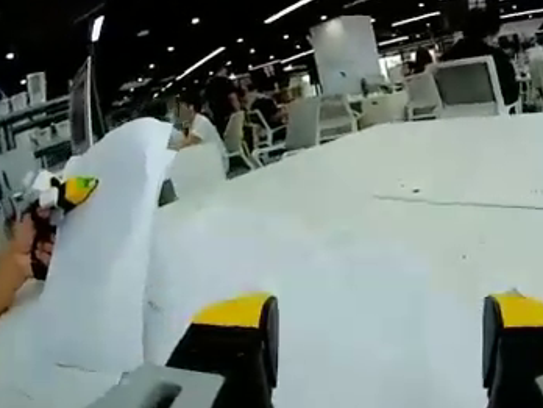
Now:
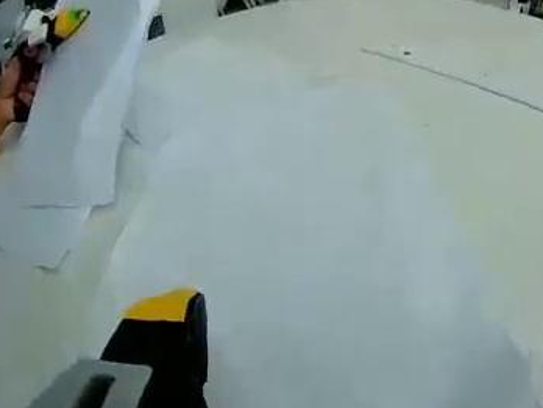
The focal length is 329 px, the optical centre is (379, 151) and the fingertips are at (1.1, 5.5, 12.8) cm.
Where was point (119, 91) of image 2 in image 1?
[137, 257]
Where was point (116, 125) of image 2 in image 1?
[139, 292]
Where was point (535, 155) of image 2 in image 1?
out of view
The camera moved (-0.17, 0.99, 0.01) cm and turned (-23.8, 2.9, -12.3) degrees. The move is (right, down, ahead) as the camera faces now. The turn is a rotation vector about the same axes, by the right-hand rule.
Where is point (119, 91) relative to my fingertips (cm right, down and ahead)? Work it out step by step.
In image 1: (137, 257)
Lens distortion: too large to triangulate
Depth by eye ≈ 20.0 cm
Right of the camera ≈ -20.9 cm
Down from the camera ≈ -4.8 cm
Offset = (right, down, depth) - fingertips = (-20.9, -4.8, 20.0) - (1.1, 5.5, 12.8) = (-22.0, -10.3, 7.2) cm
Between the fingers? no
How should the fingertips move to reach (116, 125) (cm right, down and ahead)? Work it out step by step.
In image 1: (139, 292)
Lens distortion: too large to triangulate
Depth by eye ≈ 19.2 cm
Right of the camera ≈ -20.2 cm
Down from the camera ≈ -2.0 cm
Offset = (right, down, depth) - fingertips = (-20.2, -2.0, 19.2) - (1.1, 5.5, 12.8) = (-21.3, -7.5, 6.4) cm
Between the fingers? no
